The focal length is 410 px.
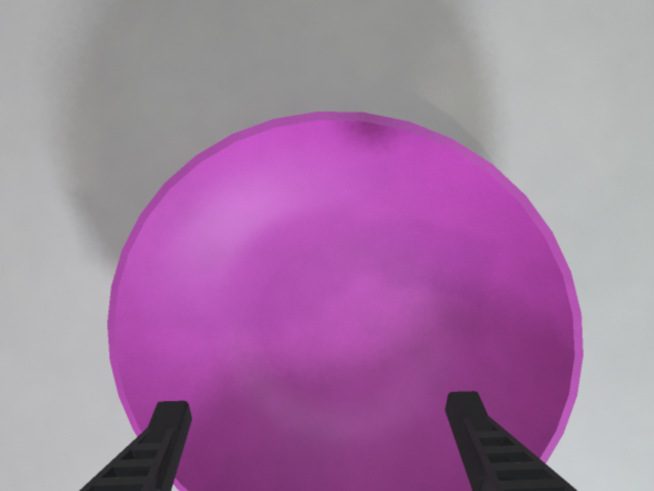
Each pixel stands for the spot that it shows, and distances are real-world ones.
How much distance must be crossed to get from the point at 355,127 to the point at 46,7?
15.6 centimetres

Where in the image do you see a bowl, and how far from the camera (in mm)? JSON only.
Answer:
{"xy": [341, 308], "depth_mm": 193}

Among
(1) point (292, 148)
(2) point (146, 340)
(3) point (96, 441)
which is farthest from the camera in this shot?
(3) point (96, 441)

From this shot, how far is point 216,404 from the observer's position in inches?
7.70

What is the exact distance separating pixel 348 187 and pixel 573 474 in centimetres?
17.7

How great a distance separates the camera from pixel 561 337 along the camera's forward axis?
0.154 m

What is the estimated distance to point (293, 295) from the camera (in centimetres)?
19.4

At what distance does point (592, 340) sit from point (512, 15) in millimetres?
145

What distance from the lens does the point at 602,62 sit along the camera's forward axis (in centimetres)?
16.8

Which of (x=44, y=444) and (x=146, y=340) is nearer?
(x=146, y=340)

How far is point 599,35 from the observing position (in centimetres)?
16.6

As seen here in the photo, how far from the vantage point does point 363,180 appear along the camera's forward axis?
17.0 centimetres

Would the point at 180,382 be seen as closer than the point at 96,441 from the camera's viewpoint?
Yes

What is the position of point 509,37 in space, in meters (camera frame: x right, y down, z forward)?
(0.075, -0.086, 0.169)

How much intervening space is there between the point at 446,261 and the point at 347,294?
46 mm

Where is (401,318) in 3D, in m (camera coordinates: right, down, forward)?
(0.034, 0.034, 0.191)

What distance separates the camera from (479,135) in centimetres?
17.7

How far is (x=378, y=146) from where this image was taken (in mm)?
154
